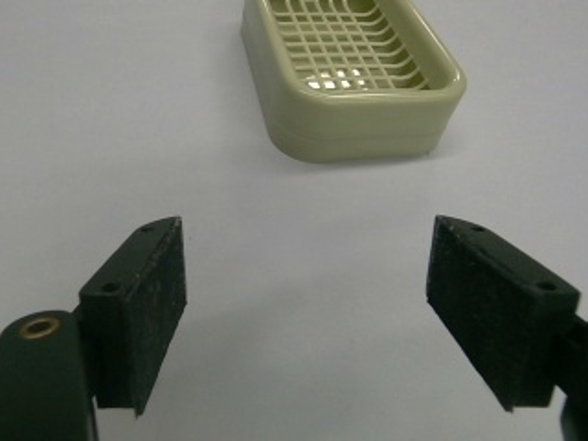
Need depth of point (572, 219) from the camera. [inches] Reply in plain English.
The estimated depth of point (572, 219) from the camera is 7.3 in.
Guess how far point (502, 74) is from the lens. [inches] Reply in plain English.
The camera sees point (502, 74) at a depth of 9.8 in.
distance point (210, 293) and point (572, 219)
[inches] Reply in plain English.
Point (210, 293) and point (572, 219) sit about 6.4 in from each other.
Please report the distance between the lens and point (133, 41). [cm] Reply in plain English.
In this image, the depth of point (133, 41) is roughly 21.3 cm.
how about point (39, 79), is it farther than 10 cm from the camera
yes
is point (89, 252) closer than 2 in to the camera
no
